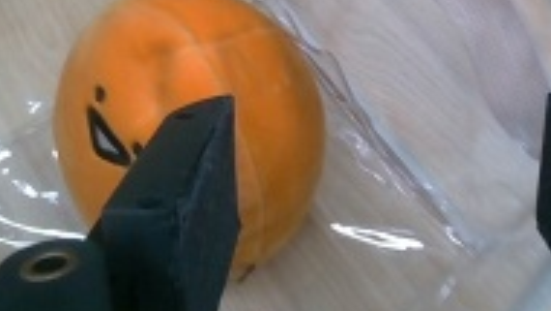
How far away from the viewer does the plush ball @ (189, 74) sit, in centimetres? 22.9 centimetres, roughly.
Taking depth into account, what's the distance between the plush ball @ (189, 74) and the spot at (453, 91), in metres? approx 0.185 metres
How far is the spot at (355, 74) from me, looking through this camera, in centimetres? The spot at (355, 74) sits about 36.3 centimetres away.
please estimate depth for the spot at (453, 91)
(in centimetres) Maybe 35.6 centimetres.
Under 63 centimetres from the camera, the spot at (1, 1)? yes
